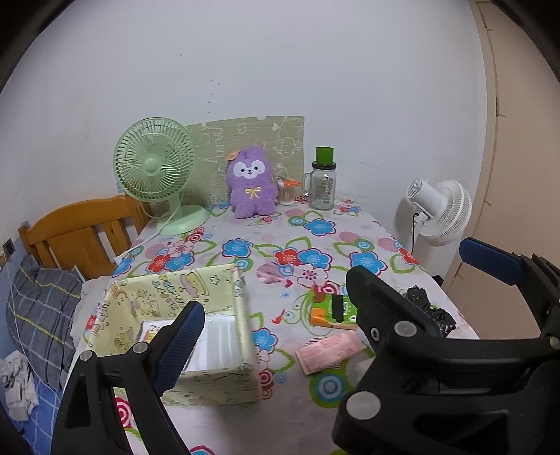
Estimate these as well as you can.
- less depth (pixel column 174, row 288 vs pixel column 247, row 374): pixel column 247, row 374
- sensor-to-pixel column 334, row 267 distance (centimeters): 41.5
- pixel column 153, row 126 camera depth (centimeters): 36.8
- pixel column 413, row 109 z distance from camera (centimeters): 62.0
